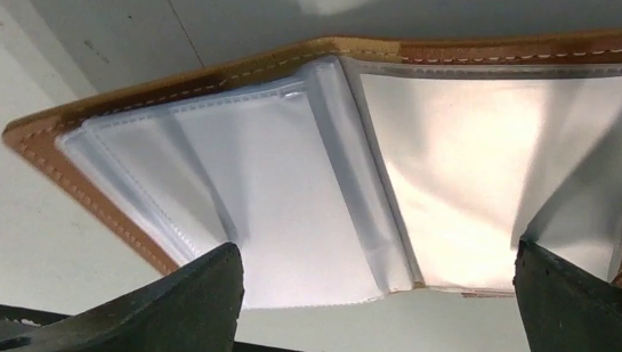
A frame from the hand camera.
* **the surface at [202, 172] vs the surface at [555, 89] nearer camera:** the surface at [555, 89]
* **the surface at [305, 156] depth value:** 4.9in
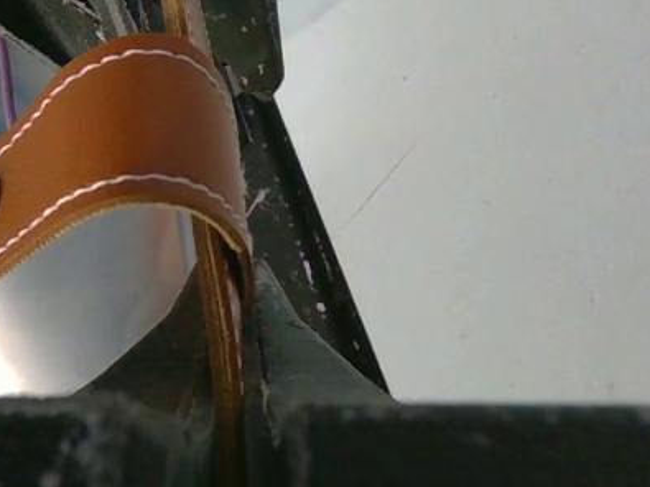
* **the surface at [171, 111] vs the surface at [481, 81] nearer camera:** the surface at [171, 111]
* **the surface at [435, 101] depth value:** 16.6in
